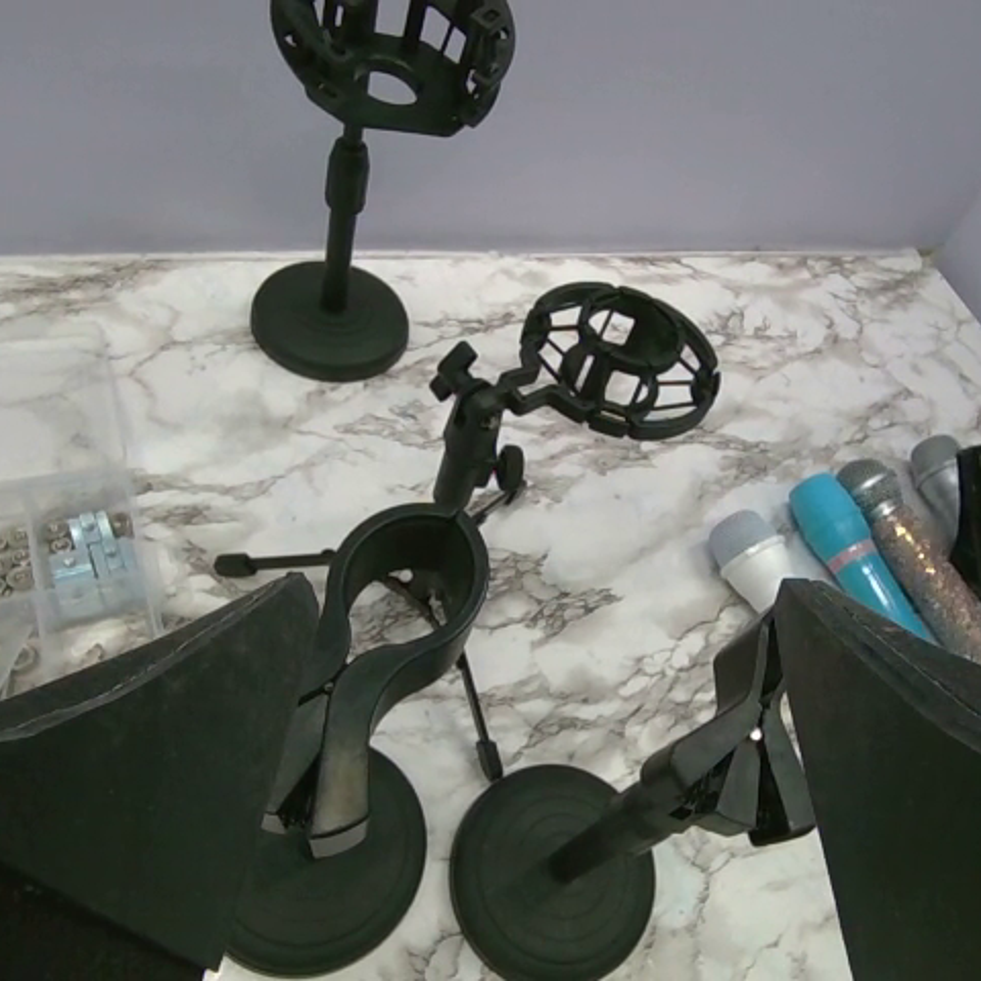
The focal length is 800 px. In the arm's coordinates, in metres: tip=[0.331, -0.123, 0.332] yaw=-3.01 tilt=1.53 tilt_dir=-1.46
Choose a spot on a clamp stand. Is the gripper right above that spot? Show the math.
Clamp stand: at (552, 869)
Going straight down, the gripper lands at: (372, 912)
Error right in the image ~ 0.086 m
Error up in the image ~ 0.023 m
Image right, in the arm's axes = (cos(yaw), sin(yaw)) = (cos(-3.01), sin(-3.01)) = (-0.991, -0.131)
Image up, in the arm's axes = (-sin(yaw), cos(yaw)) = (0.131, -0.991)
Move = error right * image right + error up * image up = 0.086 * (-0.991, -0.131) + 0.023 * (0.131, -0.991) = (-0.082, -0.034) m
Goal = tip + move = (0.331, -0.123) + (-0.082, -0.034) = (0.249, -0.157) m
Distance to move = sqrt((-0.082)**2 + (-0.034)**2) = 0.089 m
Lined up (within 0.02 m)? 0.089 >= 0.02, so no
